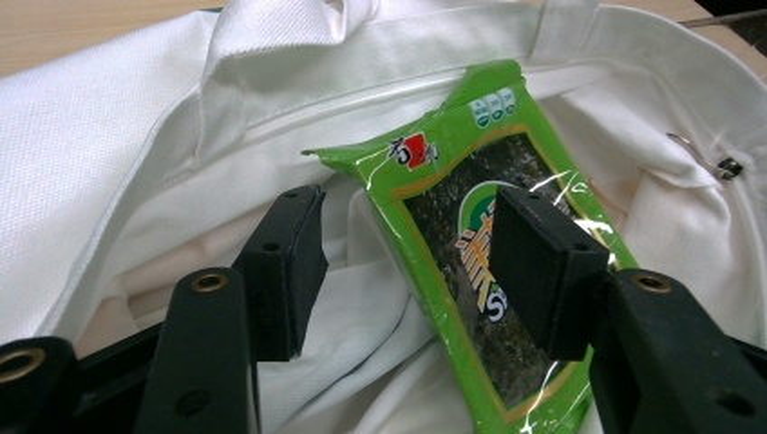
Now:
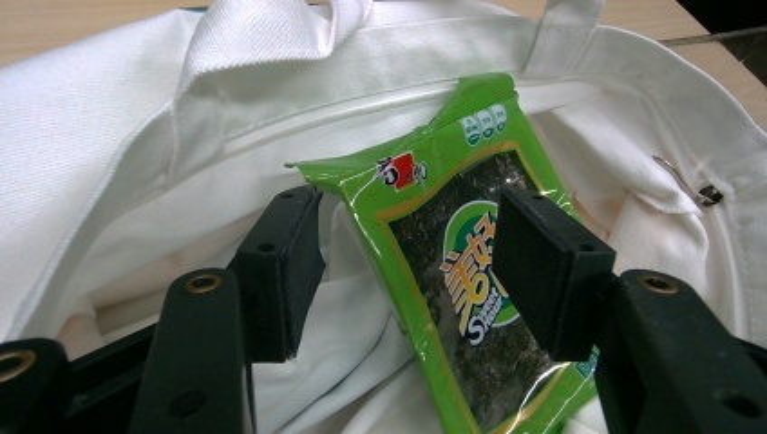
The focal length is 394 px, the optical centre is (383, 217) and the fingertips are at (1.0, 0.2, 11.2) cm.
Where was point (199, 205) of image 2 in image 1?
[224, 189]
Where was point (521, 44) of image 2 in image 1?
[526, 30]
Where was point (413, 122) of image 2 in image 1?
[423, 109]
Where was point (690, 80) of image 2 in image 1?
[699, 52]
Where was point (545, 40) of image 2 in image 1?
[549, 24]
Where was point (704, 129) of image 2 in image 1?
[718, 101]
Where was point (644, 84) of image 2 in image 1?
[653, 61]
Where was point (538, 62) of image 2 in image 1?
[543, 47]
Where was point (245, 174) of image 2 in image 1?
[264, 162]
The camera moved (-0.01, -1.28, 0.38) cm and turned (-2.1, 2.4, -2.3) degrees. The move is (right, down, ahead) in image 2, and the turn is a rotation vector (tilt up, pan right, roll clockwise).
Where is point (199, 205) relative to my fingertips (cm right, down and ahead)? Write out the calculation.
Match in image 1: (224, 189)
Lens distortion: small
Corrected for the turn = (224, 189) rotated by (2.1, -2.4, 2.3) degrees = (205, 167)
Shift in y = 167 - 205 = -38 px
Pixels from centre = 167 - 217 = -50 px
Depth = (focal length * move down - pixels from centre * move ahead) / shift = (394 * (-1.28) - (-50) * 0.38) / (-38) = (-504.32 - (-19)) / (-38) = -485.32 / (-38) = 12.8 cm
Right of the camera = (x - centre x) * depth / focal length = (199 - 383) * 12.8 / 394 = -6.0 cm
Down from the camera = (y - centre y) * depth / focal length = (205 - 217) * 12.8 / 394 = -0.4 cm
Offset = (right, down, depth) - fingertips = (-6.0, -0.4, 12.8) - (1.0, 0.2, 11.2) = (-7.0, -0.6, 1.6) cm
Between the fingers? no
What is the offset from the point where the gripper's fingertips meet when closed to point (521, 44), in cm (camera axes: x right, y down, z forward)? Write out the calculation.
Match in image 1: (526, 30)
Lens distortion: small
Corrected for the turn = (526, 30) rotated by (2.1, -2.4, 2.3) degrees = (518, 21)
Shift in y = 21 - 44 = -23 px
Pixels from centre = 21 - 217 = -196 px
Depth = (focal length * move down - pixels from centre * move ahead) / shift = (394 * (-1.28) - (-196) * 0.38) / (-23) = (-504.32 - (-74.48)) / (-23) = -429.84 / (-23) = 18.7 cm
Right of the camera = (x - centre x) * depth / focal length = (521 - 383) * 18.7 / 394 = 6.5 cm
Down from the camera = (y - centre y) * depth / focal length = (44 - 217) * 18.7 / 394 = -8.2 cm
Offset = (right, down, depth) - fingertips = (6.5, -8.2, 18.7) - (1.0, 0.2, 11.2) = (5.5, -8.4, 7.5) cm
Between the fingers? no
